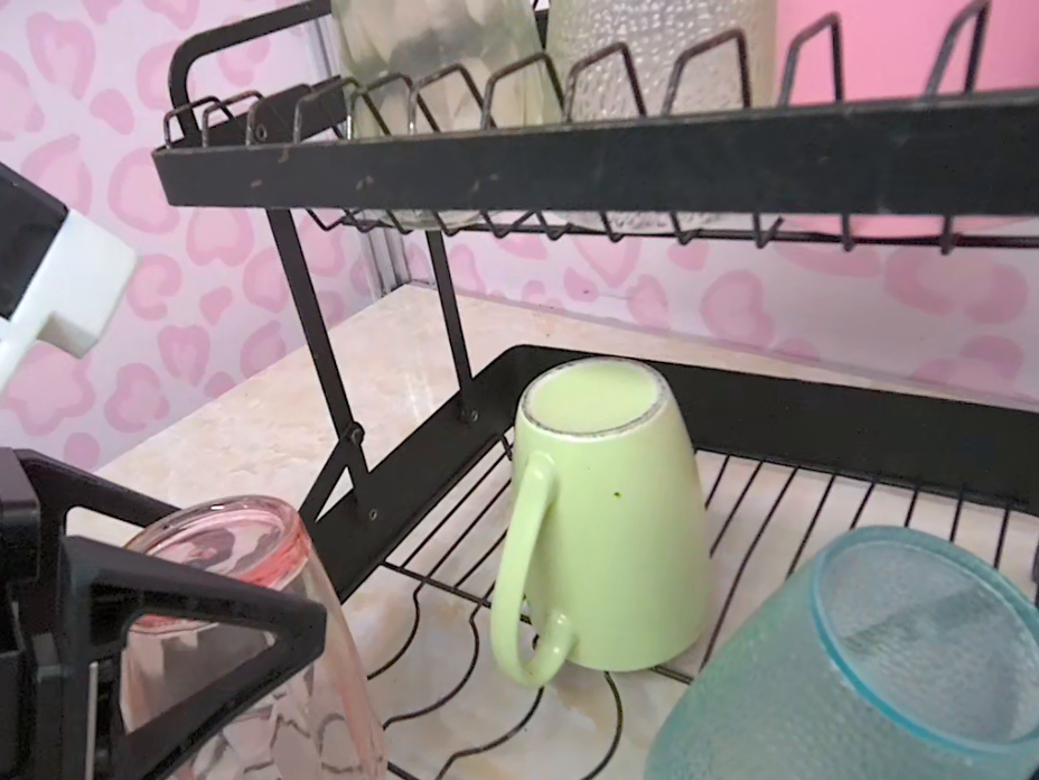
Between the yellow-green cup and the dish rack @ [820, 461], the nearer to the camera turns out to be the yellow-green cup.
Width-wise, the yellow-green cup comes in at 78 mm.
